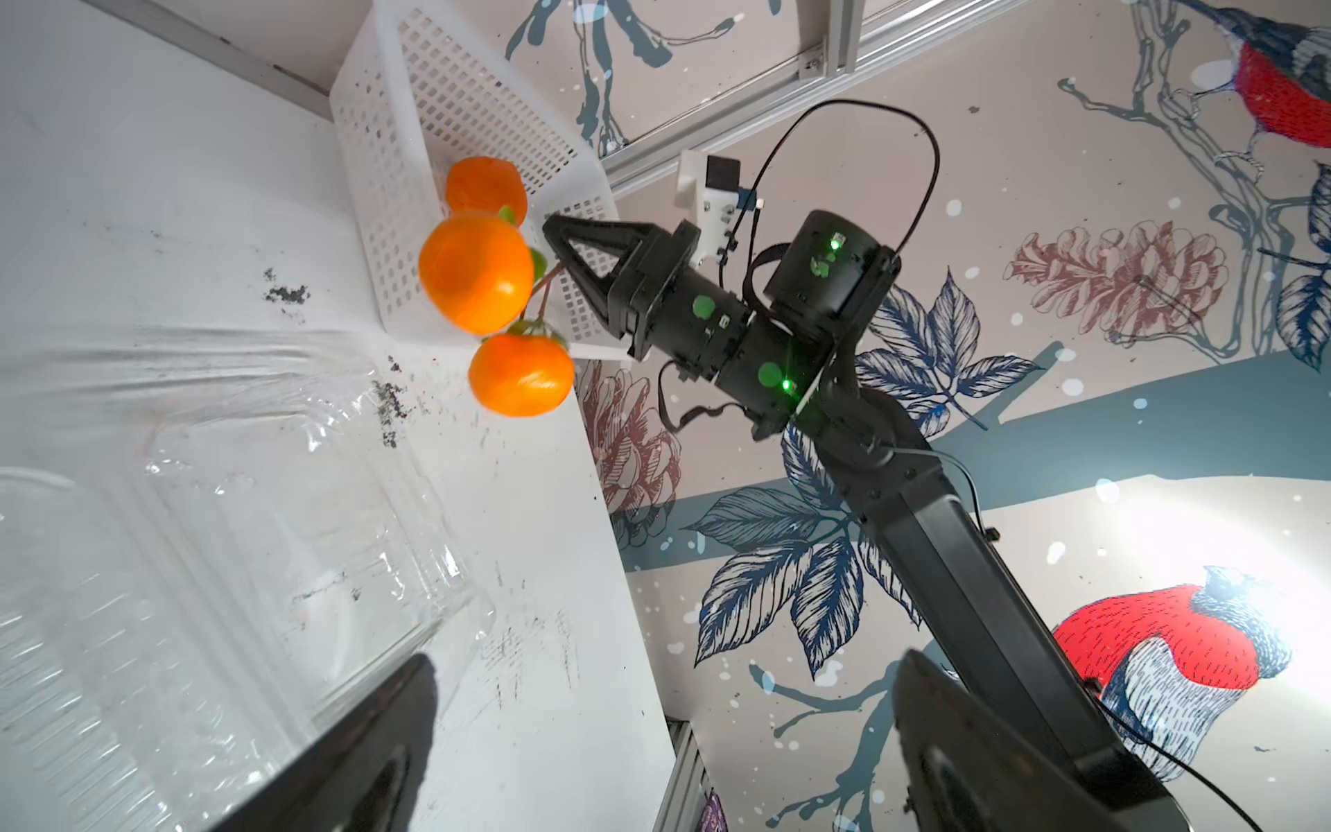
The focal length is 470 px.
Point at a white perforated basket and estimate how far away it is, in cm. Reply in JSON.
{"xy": [432, 102], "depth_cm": 41.8}
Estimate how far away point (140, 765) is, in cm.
19.5
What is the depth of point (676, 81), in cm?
52.3
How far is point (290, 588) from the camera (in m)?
0.262
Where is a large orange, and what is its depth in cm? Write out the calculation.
Position in the image: (520, 374)
Edges: (468, 373), (573, 377)
Apparent size = sqrt((573 - 468)^2 + (377 - 373)^2) = 105 px
Physical size ≈ 6.7 cm
Distance from the camera = focal length * physical size / apparent size = 470 * 6.7 / 105 = 30.0 cm
